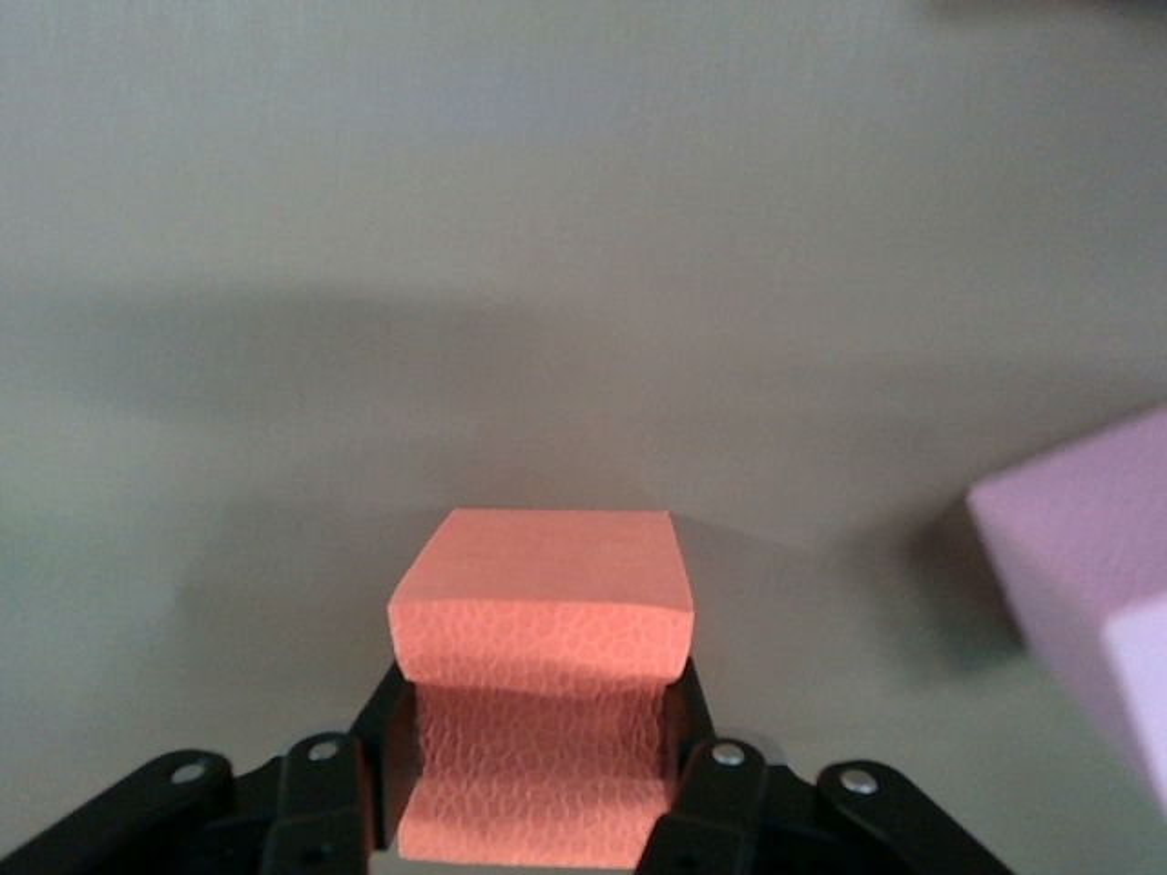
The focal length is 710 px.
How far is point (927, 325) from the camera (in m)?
0.172
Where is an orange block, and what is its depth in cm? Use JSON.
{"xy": [540, 624], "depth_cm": 13.7}
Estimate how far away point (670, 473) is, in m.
0.188
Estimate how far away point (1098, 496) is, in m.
0.162
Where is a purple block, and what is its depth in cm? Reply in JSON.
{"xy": [1071, 520], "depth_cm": 16.1}
